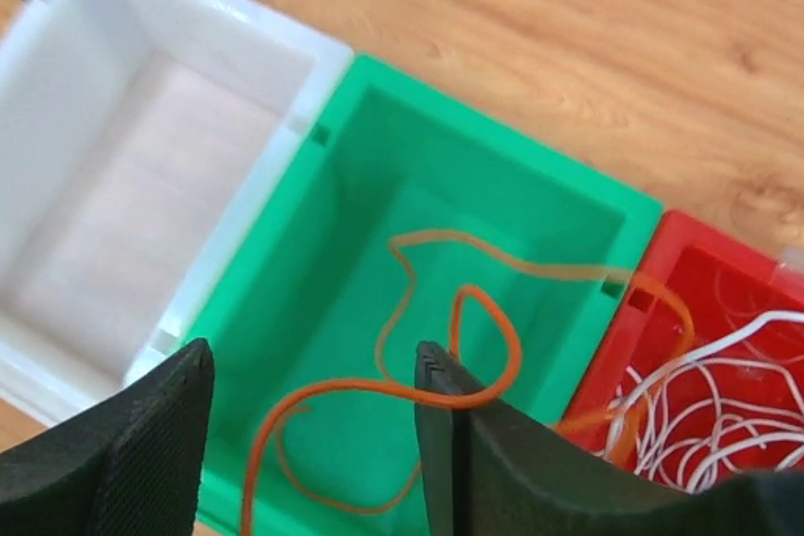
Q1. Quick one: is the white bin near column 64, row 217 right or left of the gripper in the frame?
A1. left

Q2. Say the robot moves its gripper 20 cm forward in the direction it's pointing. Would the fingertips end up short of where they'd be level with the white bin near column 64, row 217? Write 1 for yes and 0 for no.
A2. 0

